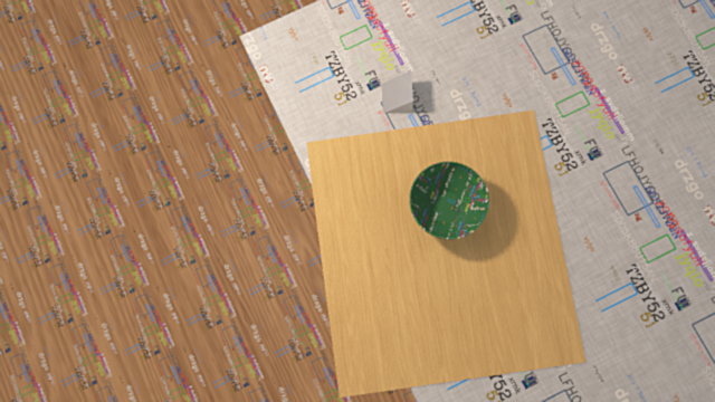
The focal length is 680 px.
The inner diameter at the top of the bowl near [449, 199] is 11.9 centimeters.
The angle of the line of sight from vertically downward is 12°.
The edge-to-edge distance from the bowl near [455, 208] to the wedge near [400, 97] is 11.1 centimeters.
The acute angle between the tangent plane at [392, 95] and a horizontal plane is 48°.
